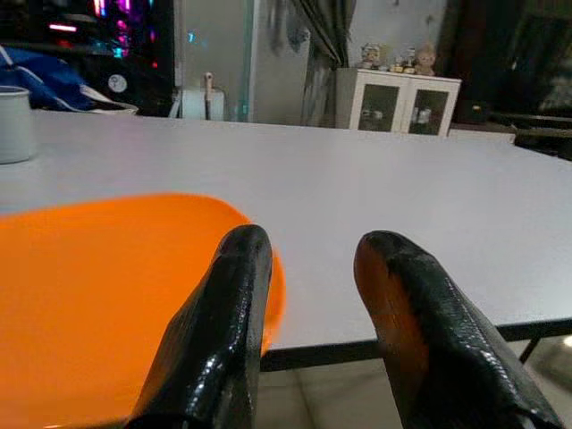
estimated depth of the point at 8,221 ... 275mm
the point at 363,294 distance from viewpoint ... 99mm
line length the point at 363,294 to the point at 408,310 ... 32mm
sensor-to-point at 294,390 distance ... 968mm
sensor-to-point at 510,336 distance ... 238mm
